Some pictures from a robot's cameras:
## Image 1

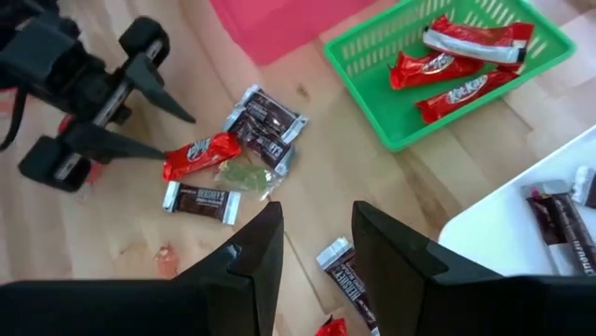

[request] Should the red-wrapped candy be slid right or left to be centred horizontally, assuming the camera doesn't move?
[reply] left
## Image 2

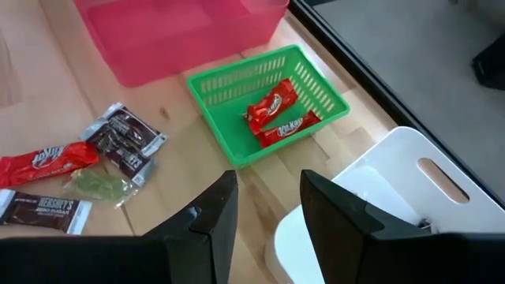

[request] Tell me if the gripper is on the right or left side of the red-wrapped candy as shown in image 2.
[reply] right
